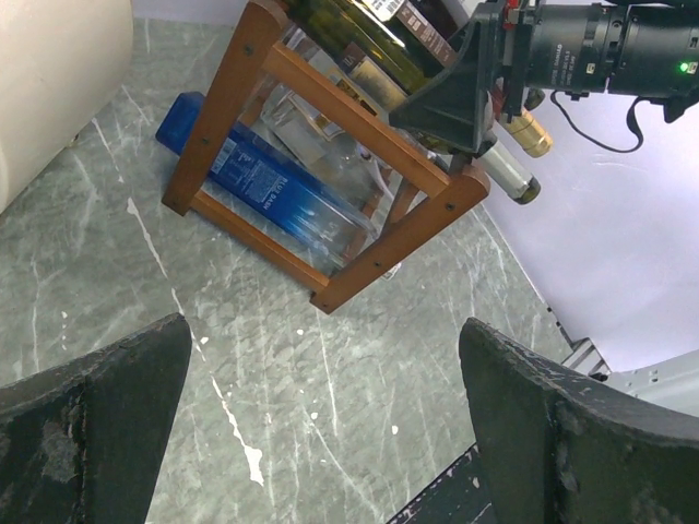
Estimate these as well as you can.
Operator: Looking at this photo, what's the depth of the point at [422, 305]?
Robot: approximately 671 mm
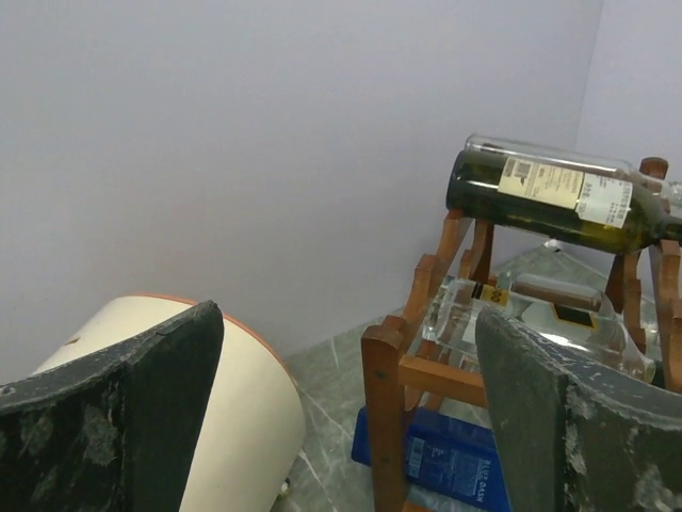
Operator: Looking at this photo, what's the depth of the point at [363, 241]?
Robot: approximately 687 mm
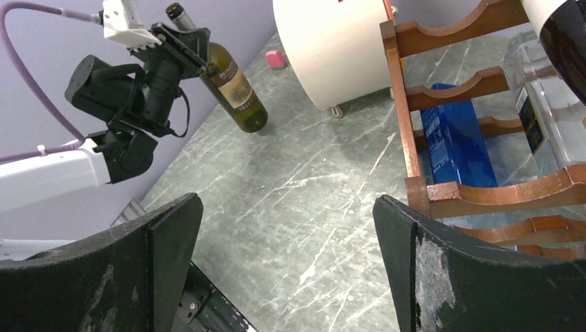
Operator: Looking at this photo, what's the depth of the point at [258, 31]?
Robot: approximately 902 mm
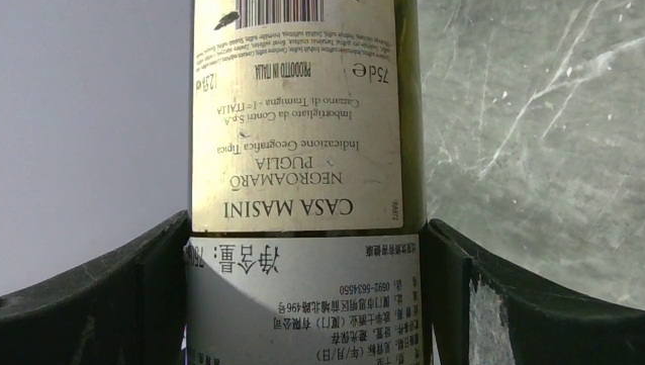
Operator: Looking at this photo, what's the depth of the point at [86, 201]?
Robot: approximately 612 mm
